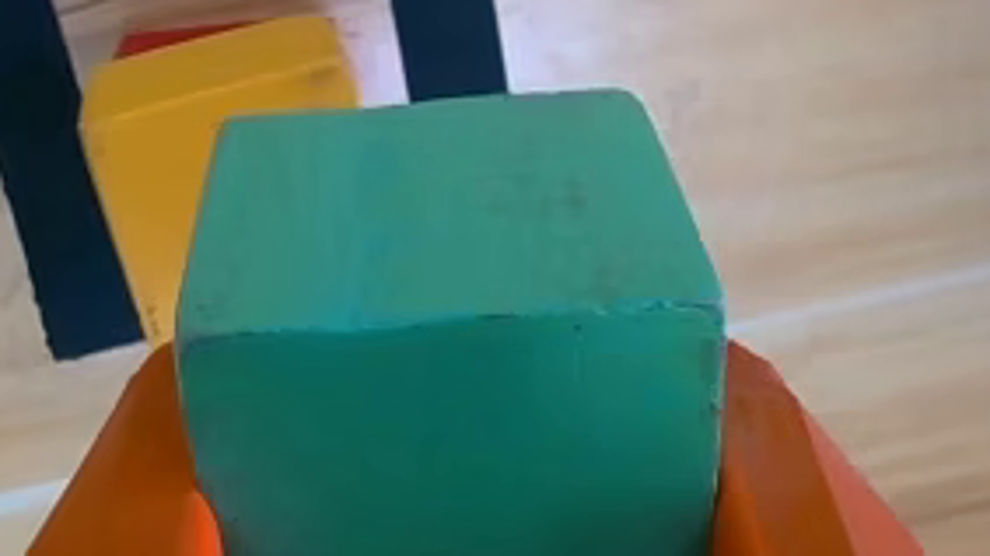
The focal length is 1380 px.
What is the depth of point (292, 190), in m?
0.12
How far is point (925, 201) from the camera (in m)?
0.29
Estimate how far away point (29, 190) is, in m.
0.27
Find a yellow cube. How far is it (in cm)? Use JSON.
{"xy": [159, 106], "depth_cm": 21.0}
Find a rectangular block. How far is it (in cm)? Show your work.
Location: (453, 298)
Edges: (185, 417), (720, 385)
Apparent span = √((720 - 185)² + (417 - 385)²) = 536 px
Actual span ≈ 4.2 cm
Distance from the camera = focal length · actual span / apparent span = 1380 · 4.2 / 536 = 10.8 cm
